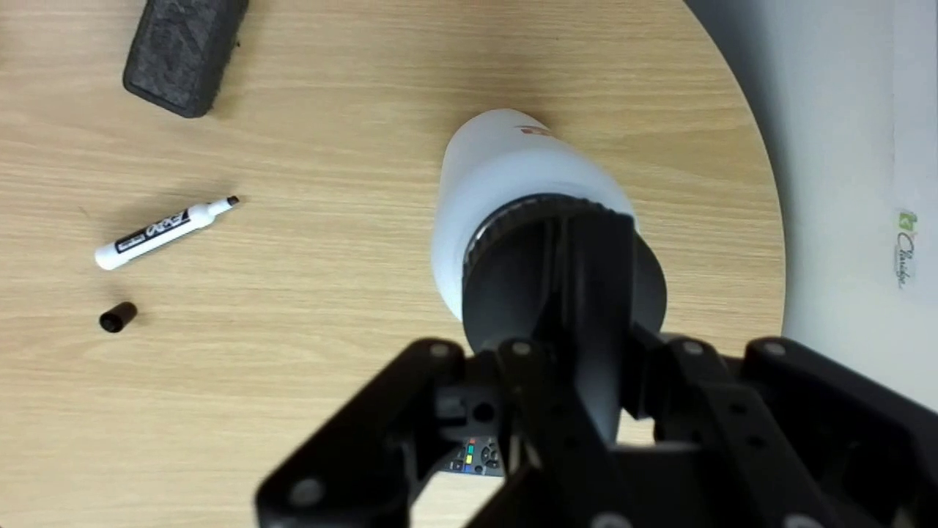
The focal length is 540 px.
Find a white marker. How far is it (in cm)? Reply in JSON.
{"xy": [167, 229], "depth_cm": 40.6}
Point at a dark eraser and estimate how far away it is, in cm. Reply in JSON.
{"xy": [183, 59], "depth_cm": 35.5}
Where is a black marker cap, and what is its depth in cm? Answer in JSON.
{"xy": [119, 317], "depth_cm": 42.3}
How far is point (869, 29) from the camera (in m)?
0.332
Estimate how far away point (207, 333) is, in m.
0.456
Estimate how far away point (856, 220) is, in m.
0.382
